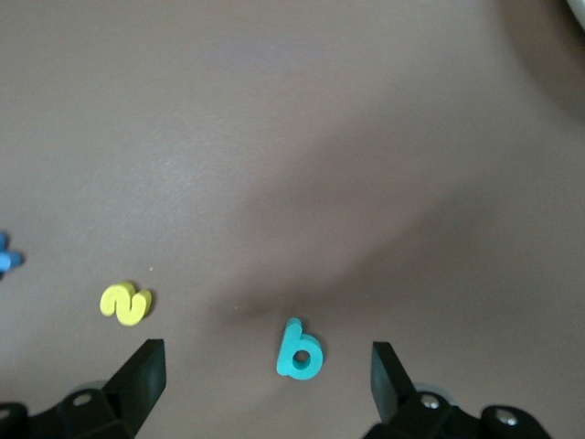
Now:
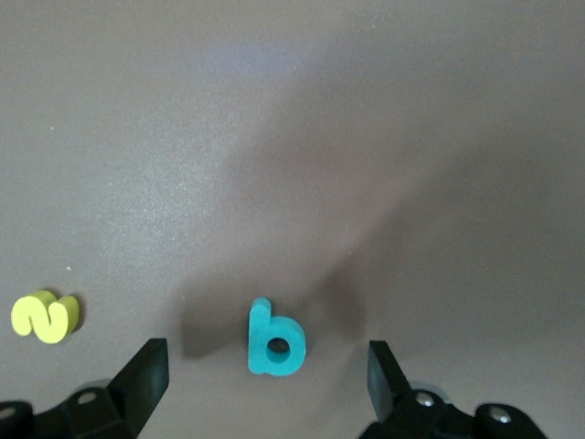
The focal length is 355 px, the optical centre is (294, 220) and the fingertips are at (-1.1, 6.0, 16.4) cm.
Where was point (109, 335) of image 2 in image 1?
[172, 325]
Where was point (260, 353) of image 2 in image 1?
[287, 359]
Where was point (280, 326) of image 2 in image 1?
[306, 341]
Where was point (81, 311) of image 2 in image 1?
[153, 303]
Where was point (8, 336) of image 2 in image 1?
[95, 313]
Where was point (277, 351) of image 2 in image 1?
[299, 360]
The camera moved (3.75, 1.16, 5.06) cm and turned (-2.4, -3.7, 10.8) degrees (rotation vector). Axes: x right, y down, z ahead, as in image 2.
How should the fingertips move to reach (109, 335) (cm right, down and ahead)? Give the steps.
Match in image 1: (172, 325)
Lens distortion: small
With the camera's turn undone = (172, 325) rotated by (2.4, 3.7, -10.8) degrees = (218, 326)
Disparity in x = 218 - 109 = 109 px
Pixels from centre = 218 - 294 = -76 px
Depth = (focal length × move right - pixels from centre × move ahead) / disparity = (355 × 3.75 - (-76) × 5.06) / 109 = (1331.25 - (-384.56)) / 109 = 1715.81 / 109 = 15.7 cm
Right of the camera ≈ -8.3 cm
Down from the camera ≈ 5.1 cm
Offset = (right, down, depth) - fingertips = (-8.3, 5.1, 15.7) - (-1.1, 6.0, 16.4) = (-7.2, -0.9, -0.7) cm
Between the fingers? no
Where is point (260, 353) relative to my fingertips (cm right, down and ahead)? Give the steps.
Match in image 1: (287, 359)
Lens distortion: small
With the camera's turn undone = (287, 359) rotated by (2.4, 3.7, -10.8) degrees = (334, 339)
Disparity in x = 334 - 260 = 74 px
Pixels from centre = 334 - 294 = 40 px
Depth = (focal length × move right - pixels from centre × move ahead) / disparity = (355 × 3.75 - 40 × 5.06) / 74 = (1331.25 - 202.4) / 74 = 1128.85 / 74 = 15.3 cm
Right of the camera = (x - centre x) × depth / focal length = (260 - 294) × 15.3 / 355 = -1.5 cm
Down from the camera = (y - centre y) × depth / focal length = (353 - 220) × 15.3 / 355 = 5.7 cm
Offset = (right, down, depth) - fingertips = (-1.5, 5.7, 15.3) - (-1.1, 6.0, 16.4) = (-0.4, -0.3, -1.1) cm
Between the fingers? yes
